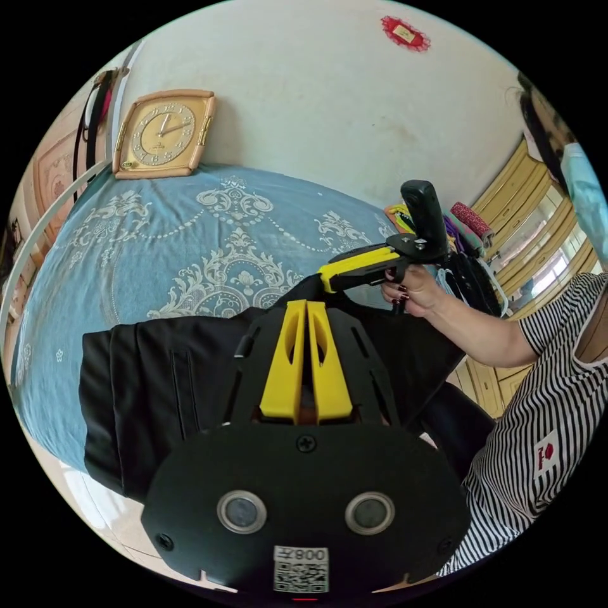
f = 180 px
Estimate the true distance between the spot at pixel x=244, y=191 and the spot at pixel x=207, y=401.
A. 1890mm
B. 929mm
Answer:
B
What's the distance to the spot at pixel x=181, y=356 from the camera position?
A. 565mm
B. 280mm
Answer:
B
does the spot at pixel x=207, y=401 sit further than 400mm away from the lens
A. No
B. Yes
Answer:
A
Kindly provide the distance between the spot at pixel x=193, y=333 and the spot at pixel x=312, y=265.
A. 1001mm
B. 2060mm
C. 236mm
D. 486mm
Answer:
D
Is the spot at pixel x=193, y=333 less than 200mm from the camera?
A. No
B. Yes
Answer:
A
